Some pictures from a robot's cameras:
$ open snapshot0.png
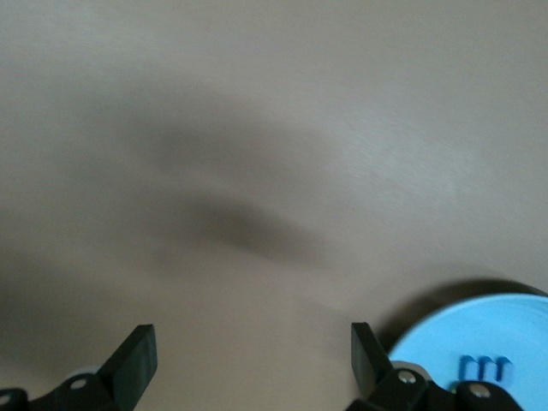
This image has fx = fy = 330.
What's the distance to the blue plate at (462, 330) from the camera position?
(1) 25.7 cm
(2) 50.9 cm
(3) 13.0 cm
(1)
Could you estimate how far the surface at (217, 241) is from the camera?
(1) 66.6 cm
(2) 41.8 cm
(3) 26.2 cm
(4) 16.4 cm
(3)
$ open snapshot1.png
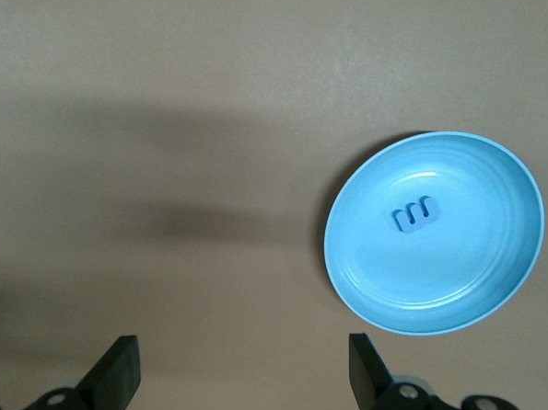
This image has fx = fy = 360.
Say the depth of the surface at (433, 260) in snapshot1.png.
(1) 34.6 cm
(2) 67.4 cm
(1)
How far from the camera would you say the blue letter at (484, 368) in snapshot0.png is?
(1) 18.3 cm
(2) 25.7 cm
(2)
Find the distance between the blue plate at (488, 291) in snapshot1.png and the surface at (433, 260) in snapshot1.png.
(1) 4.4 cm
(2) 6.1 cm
(2)
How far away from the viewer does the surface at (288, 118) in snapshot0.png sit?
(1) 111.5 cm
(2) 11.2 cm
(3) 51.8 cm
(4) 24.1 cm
(4)
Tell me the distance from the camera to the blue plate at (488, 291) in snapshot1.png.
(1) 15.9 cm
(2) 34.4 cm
(2)
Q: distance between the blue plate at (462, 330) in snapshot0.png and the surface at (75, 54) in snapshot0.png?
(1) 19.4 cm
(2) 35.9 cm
(2)
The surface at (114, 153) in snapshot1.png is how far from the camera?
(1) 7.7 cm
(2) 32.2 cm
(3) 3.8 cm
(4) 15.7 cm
(2)
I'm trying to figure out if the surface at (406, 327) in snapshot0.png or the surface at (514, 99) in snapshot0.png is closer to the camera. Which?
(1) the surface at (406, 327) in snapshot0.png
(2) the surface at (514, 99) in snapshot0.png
(2)
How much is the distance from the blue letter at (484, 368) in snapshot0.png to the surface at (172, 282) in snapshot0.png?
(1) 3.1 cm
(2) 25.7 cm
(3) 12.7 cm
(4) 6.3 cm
(2)
